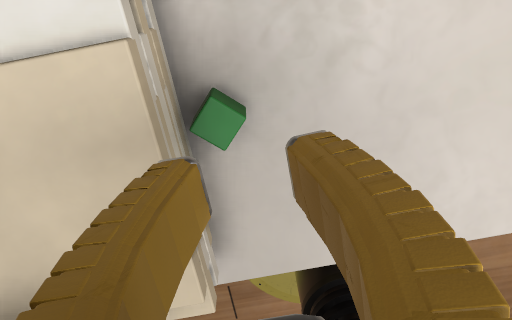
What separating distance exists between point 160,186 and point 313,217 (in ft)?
0.180

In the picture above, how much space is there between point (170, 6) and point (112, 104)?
12.0 centimetres

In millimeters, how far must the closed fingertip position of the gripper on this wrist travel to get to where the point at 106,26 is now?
136

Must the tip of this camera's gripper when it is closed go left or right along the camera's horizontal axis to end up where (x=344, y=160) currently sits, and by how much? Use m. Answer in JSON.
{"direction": "right", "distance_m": 0.032}

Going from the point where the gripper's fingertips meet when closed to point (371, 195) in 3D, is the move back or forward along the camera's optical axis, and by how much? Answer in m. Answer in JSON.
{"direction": "back", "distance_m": 0.059}

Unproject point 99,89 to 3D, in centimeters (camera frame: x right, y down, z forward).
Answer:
(-9.1, -4.1, 23.8)

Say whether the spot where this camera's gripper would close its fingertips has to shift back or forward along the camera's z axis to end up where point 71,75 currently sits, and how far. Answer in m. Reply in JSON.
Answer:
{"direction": "forward", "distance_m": 0.066}

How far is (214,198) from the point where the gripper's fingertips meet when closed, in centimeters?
22.3

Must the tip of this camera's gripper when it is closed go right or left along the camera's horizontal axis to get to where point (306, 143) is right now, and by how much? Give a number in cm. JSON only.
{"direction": "right", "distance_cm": 2.2}

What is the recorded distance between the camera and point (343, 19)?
331 mm

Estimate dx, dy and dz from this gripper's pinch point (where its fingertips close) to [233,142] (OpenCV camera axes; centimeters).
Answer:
(-1.7, -2.4, 19.8)

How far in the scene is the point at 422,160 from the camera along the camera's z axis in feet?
1.247

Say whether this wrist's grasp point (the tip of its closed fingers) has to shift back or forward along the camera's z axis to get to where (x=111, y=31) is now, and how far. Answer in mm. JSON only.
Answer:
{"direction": "forward", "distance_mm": 68}

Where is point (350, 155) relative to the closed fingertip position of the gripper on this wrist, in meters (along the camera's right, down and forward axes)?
(0.034, -0.010, -0.034)

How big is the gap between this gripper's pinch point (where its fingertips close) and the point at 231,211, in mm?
229

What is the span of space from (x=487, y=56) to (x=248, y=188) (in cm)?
23.5

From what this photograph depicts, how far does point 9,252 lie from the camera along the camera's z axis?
278 millimetres

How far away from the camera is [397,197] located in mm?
106

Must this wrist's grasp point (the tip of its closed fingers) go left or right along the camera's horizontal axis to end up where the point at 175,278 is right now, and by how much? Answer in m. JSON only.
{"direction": "left", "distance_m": 0.022}

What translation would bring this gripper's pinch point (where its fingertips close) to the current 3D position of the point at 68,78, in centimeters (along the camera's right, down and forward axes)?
(-10.4, -5.5, 6.6)
